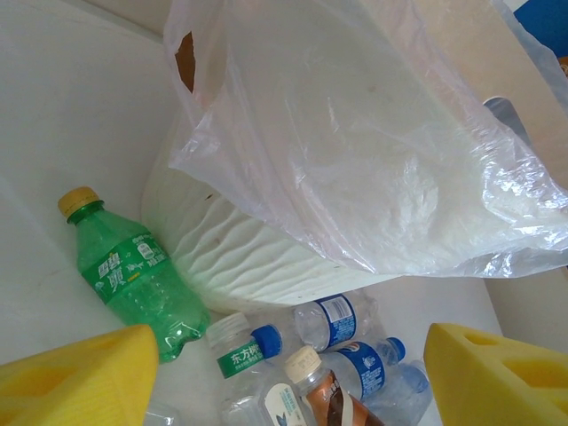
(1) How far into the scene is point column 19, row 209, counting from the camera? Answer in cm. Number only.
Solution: 29.2
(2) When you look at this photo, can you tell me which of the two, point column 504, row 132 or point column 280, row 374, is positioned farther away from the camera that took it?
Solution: point column 280, row 374
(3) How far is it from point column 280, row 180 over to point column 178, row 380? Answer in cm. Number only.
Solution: 23.8
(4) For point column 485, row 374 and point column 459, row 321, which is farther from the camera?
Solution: point column 459, row 321
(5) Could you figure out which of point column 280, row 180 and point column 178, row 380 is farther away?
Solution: point column 178, row 380
